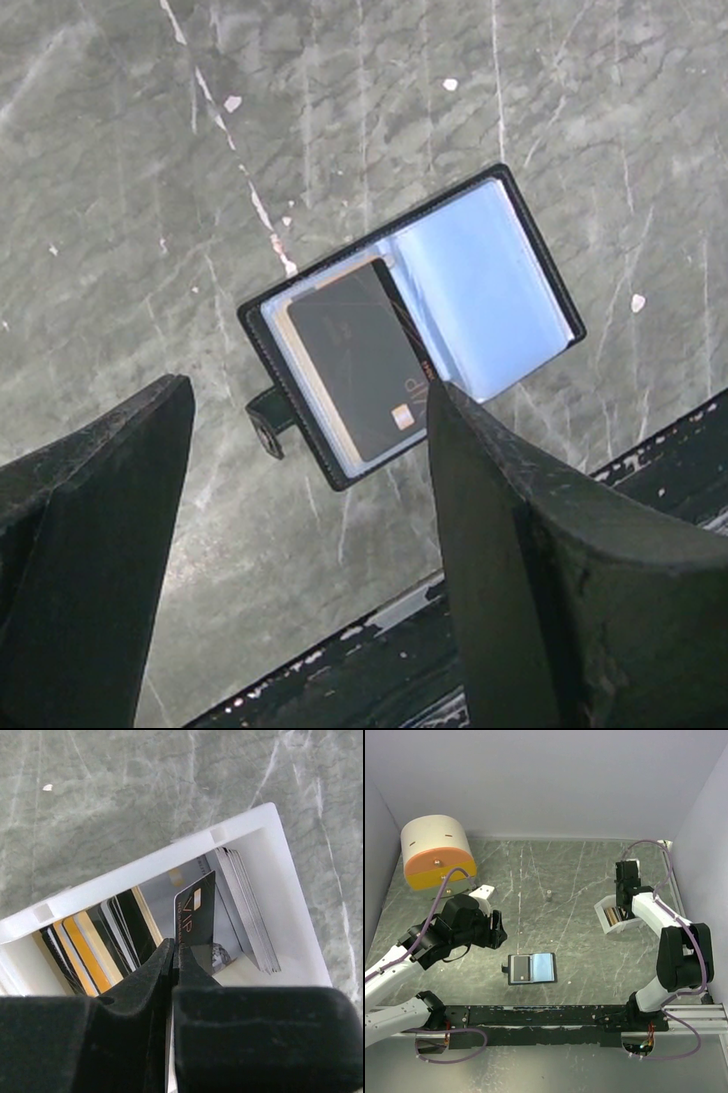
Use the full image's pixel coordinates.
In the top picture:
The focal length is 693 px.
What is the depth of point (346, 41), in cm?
33.8
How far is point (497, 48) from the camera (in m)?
0.36
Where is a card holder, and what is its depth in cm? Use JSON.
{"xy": [480, 279], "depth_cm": 34.8}
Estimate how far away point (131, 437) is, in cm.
10.7
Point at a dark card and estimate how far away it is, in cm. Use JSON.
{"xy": [353, 362], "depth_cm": 33.1}
